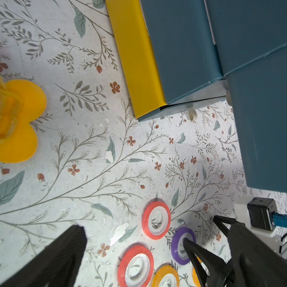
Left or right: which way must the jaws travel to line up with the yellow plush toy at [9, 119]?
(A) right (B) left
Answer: (B) left
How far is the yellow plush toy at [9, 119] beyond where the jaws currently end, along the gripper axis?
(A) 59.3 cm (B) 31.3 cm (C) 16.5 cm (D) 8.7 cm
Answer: (D) 8.7 cm
